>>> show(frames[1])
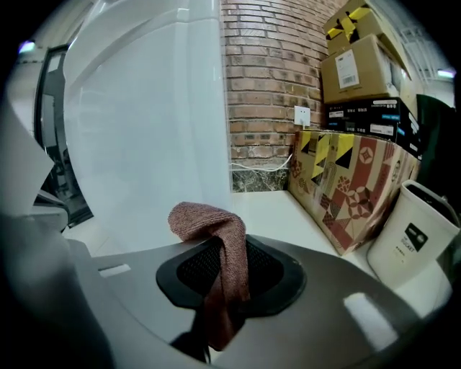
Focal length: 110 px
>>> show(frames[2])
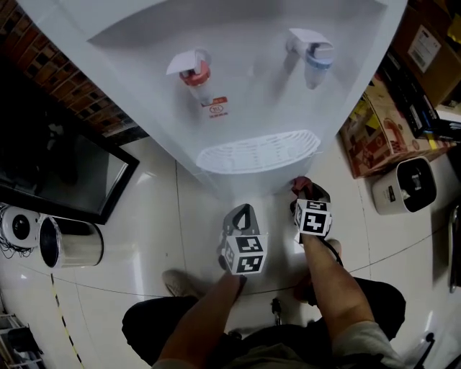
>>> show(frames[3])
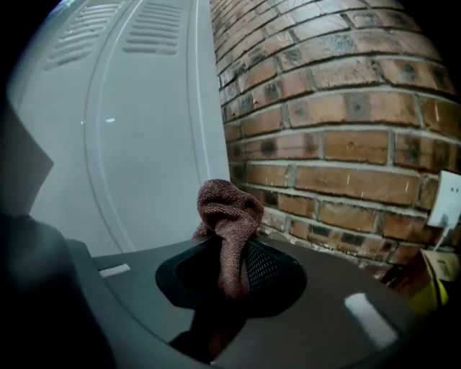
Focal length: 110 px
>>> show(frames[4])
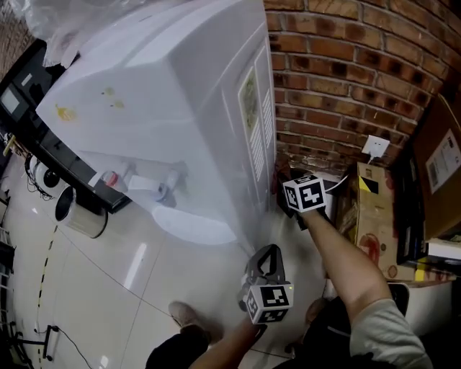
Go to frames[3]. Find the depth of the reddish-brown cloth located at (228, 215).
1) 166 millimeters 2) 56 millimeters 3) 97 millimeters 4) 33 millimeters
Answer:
3)
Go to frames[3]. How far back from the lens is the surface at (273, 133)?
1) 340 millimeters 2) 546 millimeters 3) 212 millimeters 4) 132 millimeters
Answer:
3)
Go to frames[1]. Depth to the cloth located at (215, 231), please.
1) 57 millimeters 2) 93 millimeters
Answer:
2)
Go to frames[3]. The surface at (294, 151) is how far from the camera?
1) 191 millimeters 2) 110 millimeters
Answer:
1)
